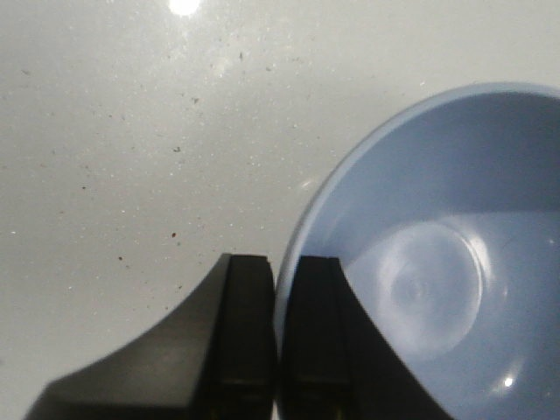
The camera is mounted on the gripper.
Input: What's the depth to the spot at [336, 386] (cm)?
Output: 7.0cm.
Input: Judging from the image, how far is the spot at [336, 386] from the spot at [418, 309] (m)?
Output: 0.113m.
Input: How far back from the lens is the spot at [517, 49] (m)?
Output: 0.200m.
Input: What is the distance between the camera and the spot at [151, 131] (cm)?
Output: 18.5cm.
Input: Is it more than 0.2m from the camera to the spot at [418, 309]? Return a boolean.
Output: False
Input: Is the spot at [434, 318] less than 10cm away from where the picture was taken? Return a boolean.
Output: False
